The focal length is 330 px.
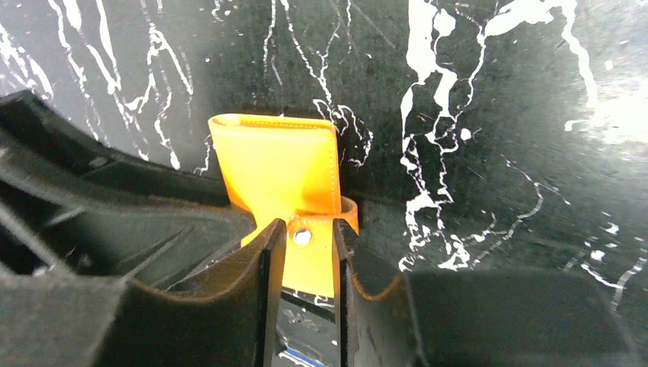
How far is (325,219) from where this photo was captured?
0.551 ft

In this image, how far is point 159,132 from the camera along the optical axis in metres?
0.226

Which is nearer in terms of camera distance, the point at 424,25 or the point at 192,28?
the point at 424,25

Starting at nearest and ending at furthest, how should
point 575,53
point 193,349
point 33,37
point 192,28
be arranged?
point 193,349
point 575,53
point 192,28
point 33,37

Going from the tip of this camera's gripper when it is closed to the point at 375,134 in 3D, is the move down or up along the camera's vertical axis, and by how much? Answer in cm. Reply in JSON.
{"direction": "up", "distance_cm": 4.2}

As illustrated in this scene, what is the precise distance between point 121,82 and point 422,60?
0.197 metres

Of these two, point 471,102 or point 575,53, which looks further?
point 471,102

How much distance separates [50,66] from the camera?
24.8 centimetres

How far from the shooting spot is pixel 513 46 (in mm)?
114

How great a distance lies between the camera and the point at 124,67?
0.211m

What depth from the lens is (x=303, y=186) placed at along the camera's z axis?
0.166 metres

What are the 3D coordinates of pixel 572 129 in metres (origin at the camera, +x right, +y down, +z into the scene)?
(0.089, -0.021, 0.118)

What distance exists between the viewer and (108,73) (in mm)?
221

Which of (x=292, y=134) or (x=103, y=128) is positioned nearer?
(x=292, y=134)

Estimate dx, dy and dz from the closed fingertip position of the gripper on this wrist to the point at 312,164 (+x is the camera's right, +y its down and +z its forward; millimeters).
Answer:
(2, -28, 9)

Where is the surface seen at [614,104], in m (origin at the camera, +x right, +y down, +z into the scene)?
(0.096, -0.027, 0.109)

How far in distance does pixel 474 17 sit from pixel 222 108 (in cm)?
13.4

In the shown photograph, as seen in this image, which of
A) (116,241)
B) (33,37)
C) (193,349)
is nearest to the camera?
(193,349)

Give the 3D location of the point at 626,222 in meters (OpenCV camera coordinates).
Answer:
(0.114, 0.014, 0.124)

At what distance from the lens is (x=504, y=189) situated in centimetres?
13.9

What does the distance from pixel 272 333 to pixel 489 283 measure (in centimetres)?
9.0

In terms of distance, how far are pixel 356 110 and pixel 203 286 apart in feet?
0.347

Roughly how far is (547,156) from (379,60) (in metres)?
0.075

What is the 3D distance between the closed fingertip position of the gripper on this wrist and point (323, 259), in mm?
40

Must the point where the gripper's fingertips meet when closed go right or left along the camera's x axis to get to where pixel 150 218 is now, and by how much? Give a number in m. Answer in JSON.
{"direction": "left", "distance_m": 0.072}

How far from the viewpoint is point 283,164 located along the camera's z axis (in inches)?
6.45

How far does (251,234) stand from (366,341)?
0.479 feet
